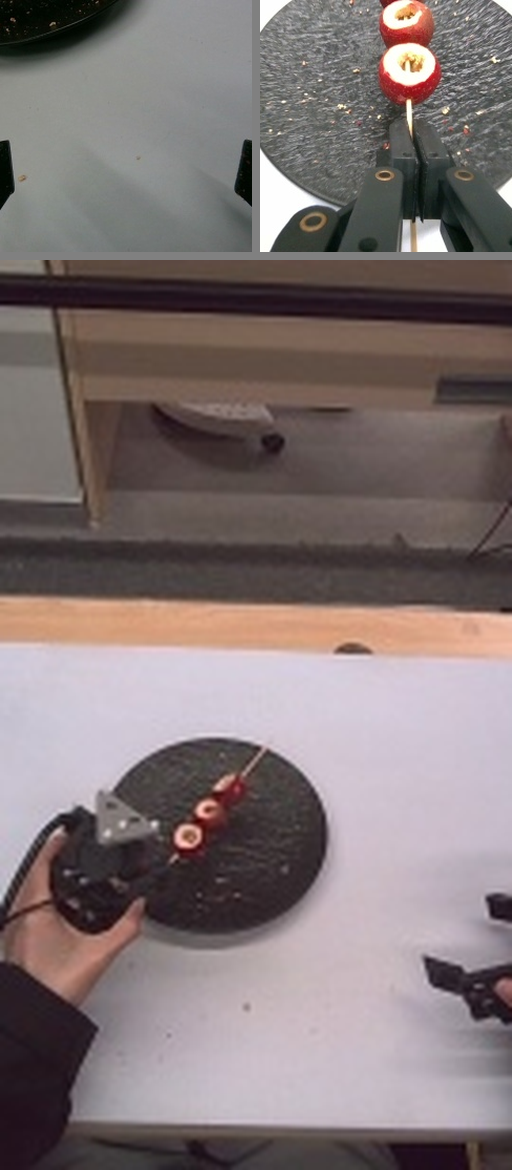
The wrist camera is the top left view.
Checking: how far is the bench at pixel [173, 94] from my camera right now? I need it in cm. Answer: 15.2 centimetres.
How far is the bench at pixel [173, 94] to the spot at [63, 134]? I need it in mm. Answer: 76 millimetres.
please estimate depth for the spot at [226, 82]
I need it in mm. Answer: 153 millimetres.
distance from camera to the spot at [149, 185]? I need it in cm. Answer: 11.9 centimetres.
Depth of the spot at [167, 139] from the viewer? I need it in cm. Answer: 13.4 centimetres.
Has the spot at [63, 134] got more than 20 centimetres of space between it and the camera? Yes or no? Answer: No.
